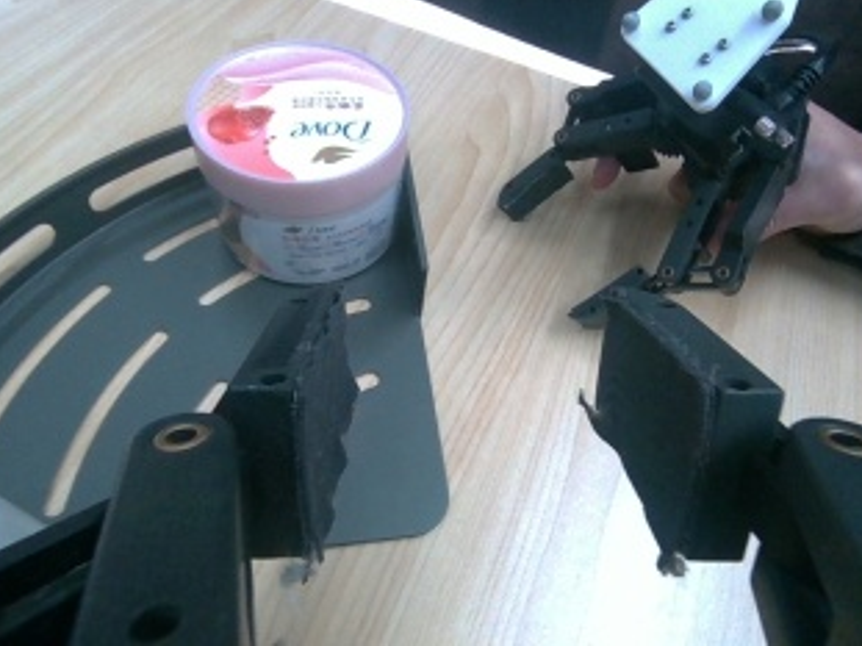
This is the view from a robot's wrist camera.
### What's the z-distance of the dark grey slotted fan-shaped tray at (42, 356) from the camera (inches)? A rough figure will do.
10 in

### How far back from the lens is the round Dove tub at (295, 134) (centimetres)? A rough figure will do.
25 cm

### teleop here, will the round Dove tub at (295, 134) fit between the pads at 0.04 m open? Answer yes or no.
no

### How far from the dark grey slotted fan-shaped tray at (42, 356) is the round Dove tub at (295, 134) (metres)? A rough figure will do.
0.15 m

